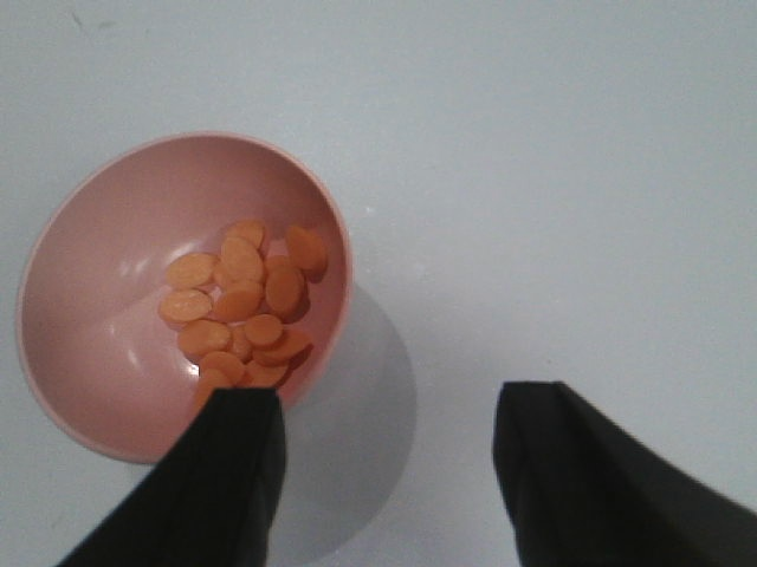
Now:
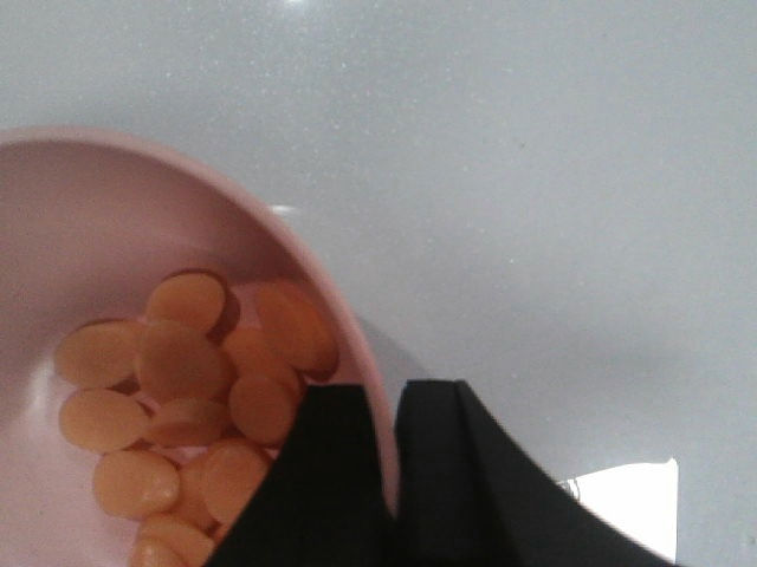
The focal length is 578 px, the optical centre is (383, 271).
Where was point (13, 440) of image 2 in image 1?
[160, 299]
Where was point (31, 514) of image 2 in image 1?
[163, 338]
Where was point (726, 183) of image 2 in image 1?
[545, 193]
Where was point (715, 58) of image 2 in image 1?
[540, 139]
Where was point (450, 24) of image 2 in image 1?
[416, 117]
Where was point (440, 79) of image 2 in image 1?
[410, 141]
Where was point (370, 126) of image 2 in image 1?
[373, 160]
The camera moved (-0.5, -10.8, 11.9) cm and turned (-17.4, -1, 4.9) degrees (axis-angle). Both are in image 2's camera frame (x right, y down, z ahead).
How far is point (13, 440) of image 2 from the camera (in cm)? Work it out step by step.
Same point in image 1: (160, 299)
Lens distortion: small
With the camera's turn undone = (160, 299) rotated by (17.4, 1, -4.9) degrees = (161, 140)
Disparity in y = 140 - 440 = -300 px
Pixels from centre = 140 - 271 = -131 px
Depth = (focal length × move down - pixels from centre × move ahead) / disparity = (578 × (-10.8) - (-131) × 11.9) / (-300) = (-6242.4 - (-1558.9)) / (-300) = -4683.5 / (-300) = 15.6 cm
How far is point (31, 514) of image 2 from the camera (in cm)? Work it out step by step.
Same point in image 1: (163, 338)
Lens distortion: small
With the camera's turn undone = (163, 338) rotated by (17.4, 1, -4.9) degrees = (172, 180)
Disparity in y = 180 - 514 = -334 px
Pixels from centre = 180 - 271 = -91 px
Depth = (focal length × move down - pixels from centre × move ahead) / disparity = (578 × (-10.8) - (-91) × 11.9) / (-334) = (-6242.4 - (-1082.9)) / (-334) = -5159.5 / (-334) = 15.4 cm
